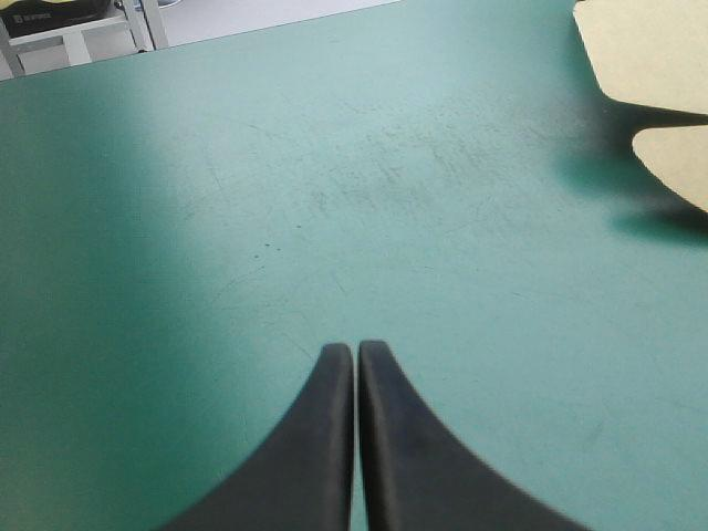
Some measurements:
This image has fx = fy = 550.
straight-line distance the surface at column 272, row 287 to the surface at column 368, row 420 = 29.2 centimetres
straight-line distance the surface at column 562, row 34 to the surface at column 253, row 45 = 38.2 centimetres
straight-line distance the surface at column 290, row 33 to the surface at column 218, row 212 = 38.1 centimetres
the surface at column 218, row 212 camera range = 44.6 centimetres
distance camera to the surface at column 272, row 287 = 37.7 centimetres
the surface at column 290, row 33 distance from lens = 73.1 centimetres
